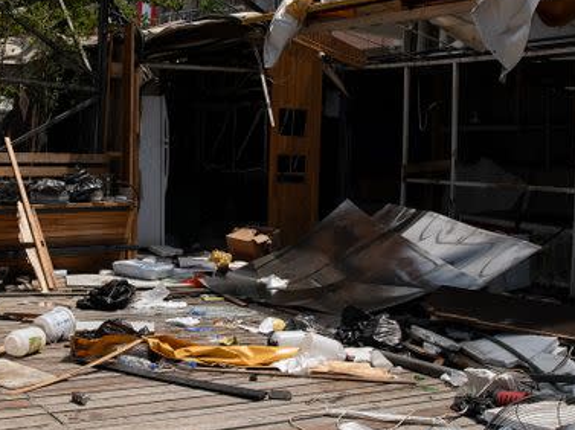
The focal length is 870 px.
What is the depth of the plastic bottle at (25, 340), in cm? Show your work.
Edges: (2, 347), (46, 336)
Real size: about 32.1 cm
Size in the image = sqrt((46 - 2)^2 + (347 - 336)^2) = 45 px
Distance from the camera = focal length * real size / size in the image = 870 * 32.1 / 45 = 620.6 cm
